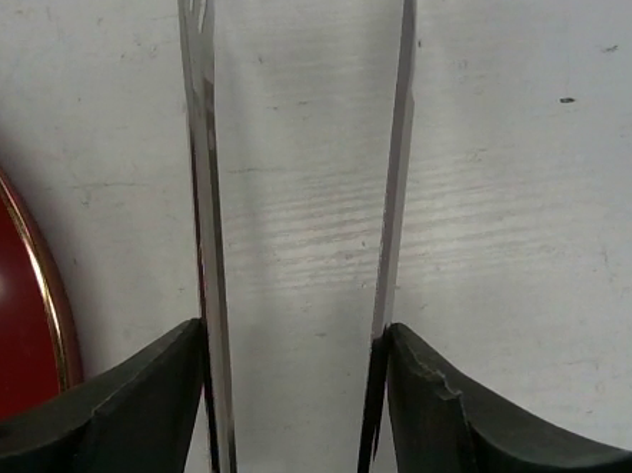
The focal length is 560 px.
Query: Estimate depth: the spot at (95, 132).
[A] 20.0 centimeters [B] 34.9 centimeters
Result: A
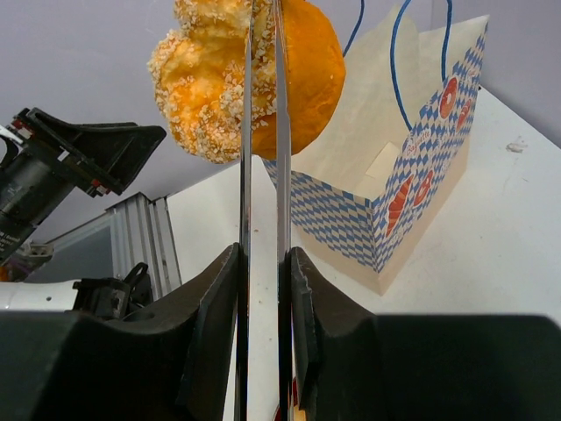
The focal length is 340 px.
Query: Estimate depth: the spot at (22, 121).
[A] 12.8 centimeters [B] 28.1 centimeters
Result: B
